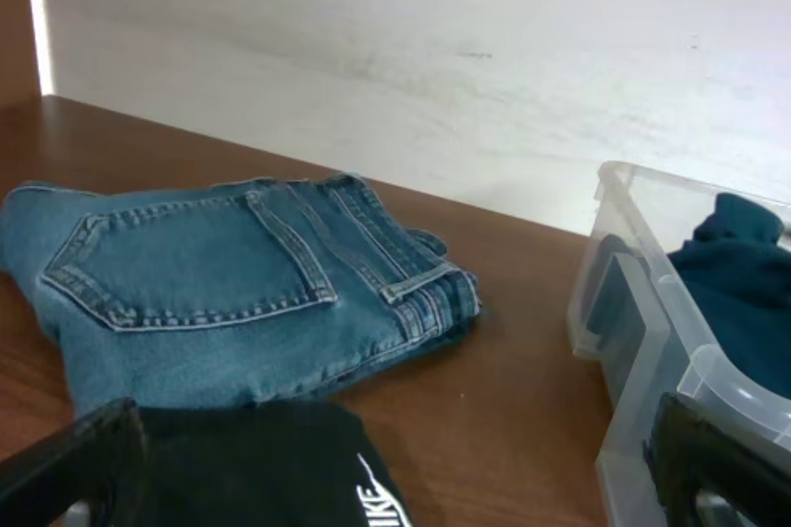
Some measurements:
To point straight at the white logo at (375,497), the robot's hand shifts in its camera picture down.
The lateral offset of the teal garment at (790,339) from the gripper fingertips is twenty-two centimetres to the right.
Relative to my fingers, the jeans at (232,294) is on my left.
